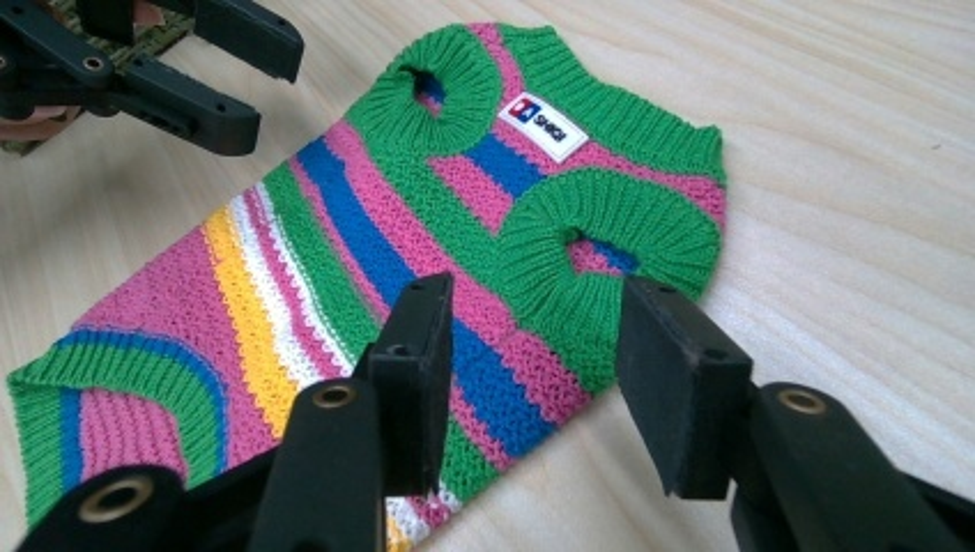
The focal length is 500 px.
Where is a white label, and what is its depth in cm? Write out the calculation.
Location: (525, 113)
Edge pixels: (532, 141), (555, 110)
Size in pixels = √((555 - 532)² + (141 - 110)²) = 39 px
Real size ≈ 1.4 cm
Depth = focal length · real size / size in pixels = 500 · 1.4 / 39 = 17.9 cm
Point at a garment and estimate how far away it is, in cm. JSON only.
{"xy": [424, 192], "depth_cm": 18.2}
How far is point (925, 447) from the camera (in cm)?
11.6
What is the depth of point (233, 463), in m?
0.154
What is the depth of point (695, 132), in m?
0.163
